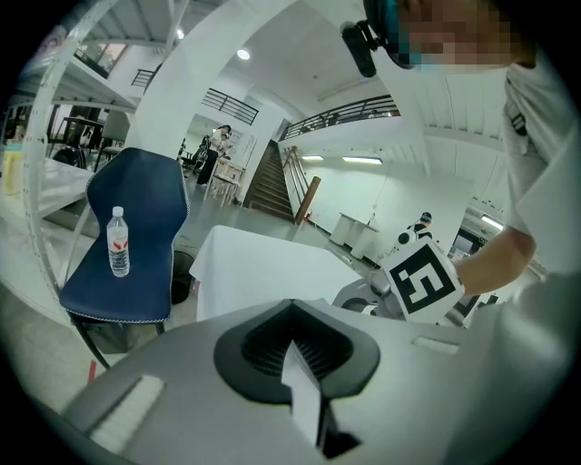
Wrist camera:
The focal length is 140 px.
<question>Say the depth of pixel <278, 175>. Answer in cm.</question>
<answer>I'd estimate 416.8 centimetres.</answer>
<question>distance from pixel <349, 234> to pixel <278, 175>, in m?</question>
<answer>Estimated: 2.789 metres.</answer>
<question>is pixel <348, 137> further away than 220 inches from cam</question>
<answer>No</answer>
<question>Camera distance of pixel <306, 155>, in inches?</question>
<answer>I'd say 184.1 inches.</answer>
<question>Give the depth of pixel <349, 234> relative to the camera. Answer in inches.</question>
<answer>Roughly 127.0 inches from the viewpoint.</answer>
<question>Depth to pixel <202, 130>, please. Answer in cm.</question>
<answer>Somewhere near 389.2 centimetres.</answer>
